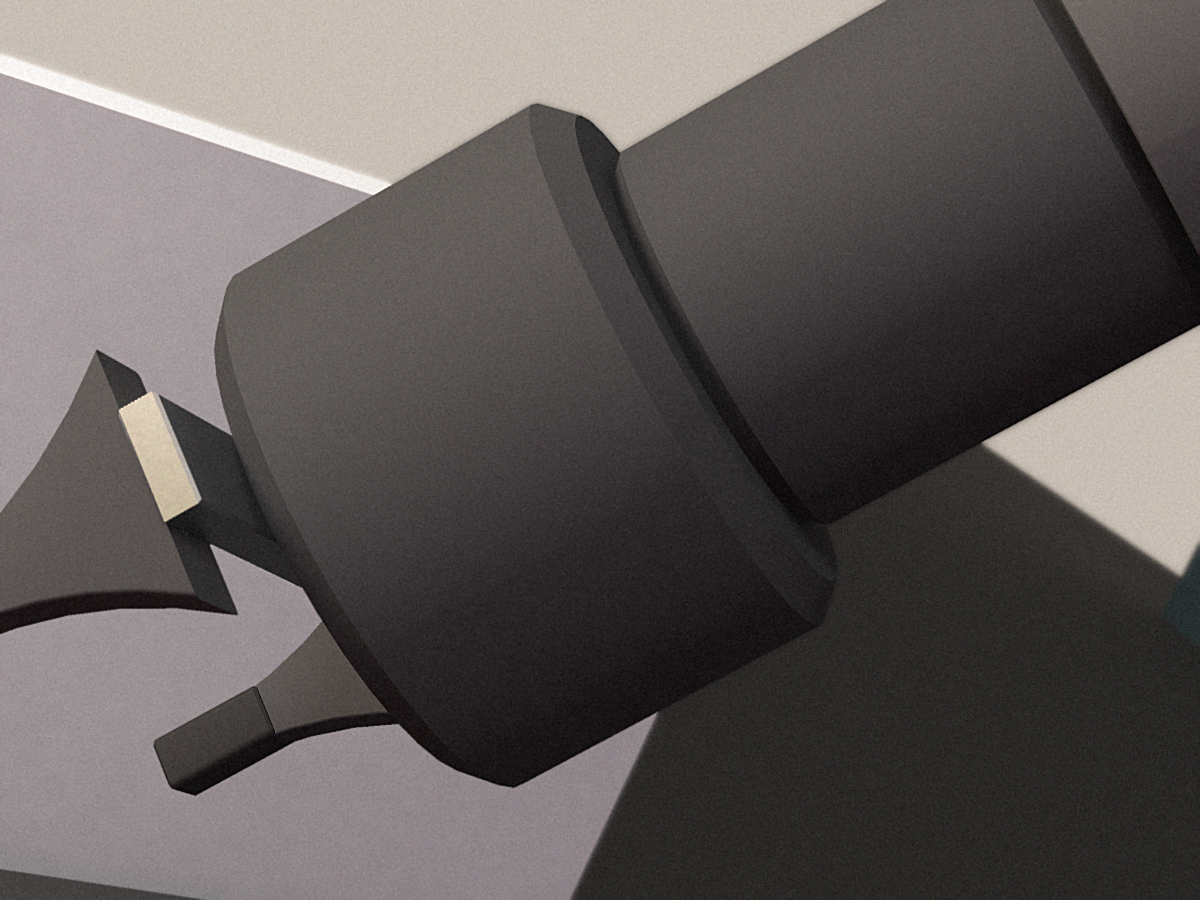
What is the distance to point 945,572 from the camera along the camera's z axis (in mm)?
4813

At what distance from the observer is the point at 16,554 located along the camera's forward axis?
0.397 metres

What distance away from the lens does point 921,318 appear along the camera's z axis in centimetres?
39.9

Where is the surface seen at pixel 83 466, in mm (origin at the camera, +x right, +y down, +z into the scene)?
(-67, 2, 394)

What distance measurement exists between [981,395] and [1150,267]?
28 millimetres

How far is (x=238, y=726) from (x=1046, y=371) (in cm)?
15.3

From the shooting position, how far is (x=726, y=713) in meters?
3.503

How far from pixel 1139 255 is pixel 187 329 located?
297mm

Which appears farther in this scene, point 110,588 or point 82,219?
point 82,219

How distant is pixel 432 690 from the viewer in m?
0.406

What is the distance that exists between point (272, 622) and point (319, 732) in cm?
20.1

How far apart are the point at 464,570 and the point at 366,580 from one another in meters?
0.013

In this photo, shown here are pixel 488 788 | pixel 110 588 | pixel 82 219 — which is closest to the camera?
pixel 110 588

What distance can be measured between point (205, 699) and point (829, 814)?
2.655 m

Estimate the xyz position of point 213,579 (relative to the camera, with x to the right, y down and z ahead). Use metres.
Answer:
(-0.050, 0.017, 0.393)

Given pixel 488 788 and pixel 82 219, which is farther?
pixel 488 788

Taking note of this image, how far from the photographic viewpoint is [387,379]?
0.400m

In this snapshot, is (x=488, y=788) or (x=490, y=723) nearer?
(x=490, y=723)

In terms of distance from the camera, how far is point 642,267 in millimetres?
408

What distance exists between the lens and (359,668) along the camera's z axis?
1.336ft

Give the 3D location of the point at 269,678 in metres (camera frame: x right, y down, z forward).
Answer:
(-0.053, 0.037, 0.491)

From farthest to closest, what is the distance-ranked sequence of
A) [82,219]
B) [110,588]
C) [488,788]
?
[488,788] > [82,219] > [110,588]

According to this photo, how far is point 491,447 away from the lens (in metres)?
0.395
